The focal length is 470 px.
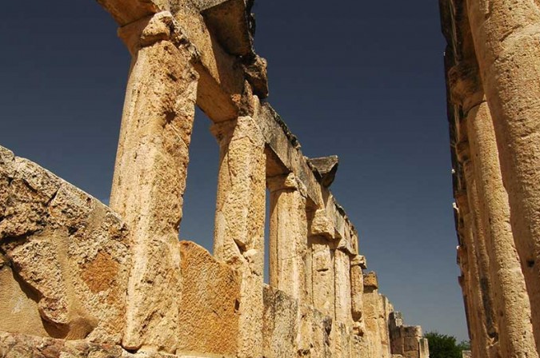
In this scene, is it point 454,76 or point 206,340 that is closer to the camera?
point 206,340

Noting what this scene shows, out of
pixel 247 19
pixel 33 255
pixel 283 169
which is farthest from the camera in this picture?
pixel 283 169

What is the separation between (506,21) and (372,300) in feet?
43.8

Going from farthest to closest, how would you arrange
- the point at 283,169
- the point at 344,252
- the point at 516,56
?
the point at 344,252
the point at 283,169
the point at 516,56

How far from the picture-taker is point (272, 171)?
8196 mm

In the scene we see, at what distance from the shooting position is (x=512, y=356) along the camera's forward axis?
15.6ft

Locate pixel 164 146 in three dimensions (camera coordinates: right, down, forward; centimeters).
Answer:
(-99, -30, 441)

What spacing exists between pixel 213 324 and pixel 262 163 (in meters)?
2.67

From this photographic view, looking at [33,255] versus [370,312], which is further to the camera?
[370,312]

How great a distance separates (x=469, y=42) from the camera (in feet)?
21.4

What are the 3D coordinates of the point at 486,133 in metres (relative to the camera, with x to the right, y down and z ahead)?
(2.65, -0.54, 6.03)

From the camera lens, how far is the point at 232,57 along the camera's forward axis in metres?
6.48

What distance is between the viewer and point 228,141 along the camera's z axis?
6.55 metres

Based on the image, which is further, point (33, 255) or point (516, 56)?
point (516, 56)

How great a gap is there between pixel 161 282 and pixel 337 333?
20.3 feet

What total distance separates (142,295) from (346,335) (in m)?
7.12

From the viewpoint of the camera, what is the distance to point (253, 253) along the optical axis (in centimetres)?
600

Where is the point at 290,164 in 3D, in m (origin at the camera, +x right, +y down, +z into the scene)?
(0.35, -0.25, 8.26)

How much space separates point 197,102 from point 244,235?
6.18 ft

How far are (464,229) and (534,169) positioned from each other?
845 centimetres

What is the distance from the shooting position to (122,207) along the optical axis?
403 centimetres

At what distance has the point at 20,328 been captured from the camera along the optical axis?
278 cm

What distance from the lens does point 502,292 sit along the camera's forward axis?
16.7ft
